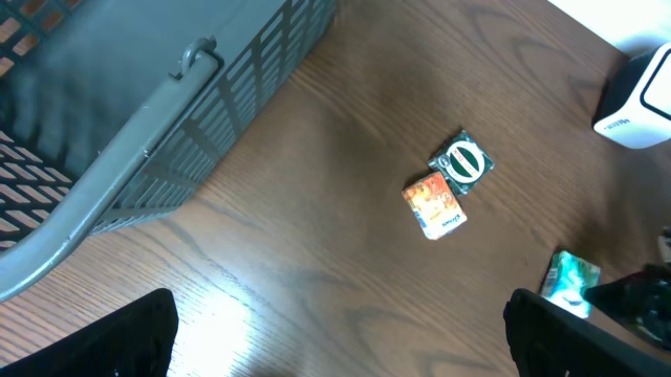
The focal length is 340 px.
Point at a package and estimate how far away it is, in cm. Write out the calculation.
Location: (430, 198)
Edges: (419, 180), (449, 232)
Apparent span = sqrt((449 - 419)**2 + (232 - 180)**2) = 60 px
Real span ~ 7.6 cm
Depth = focal length * real span / apparent span = 340 * 7.6 / 60 = 43.1 cm
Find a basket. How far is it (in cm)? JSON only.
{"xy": [112, 147], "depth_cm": 17.1}
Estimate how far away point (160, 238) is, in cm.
40.4
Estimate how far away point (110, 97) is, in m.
0.41
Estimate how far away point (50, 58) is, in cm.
40.7
